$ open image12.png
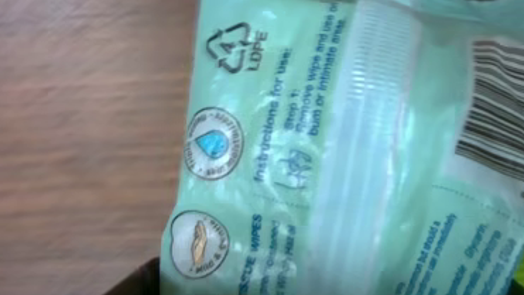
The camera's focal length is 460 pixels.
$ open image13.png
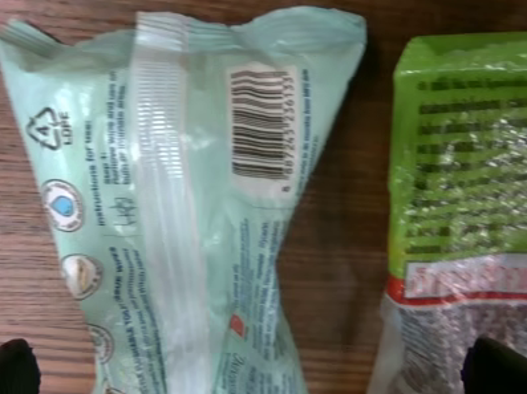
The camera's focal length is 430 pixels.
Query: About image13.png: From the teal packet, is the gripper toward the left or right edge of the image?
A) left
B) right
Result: B
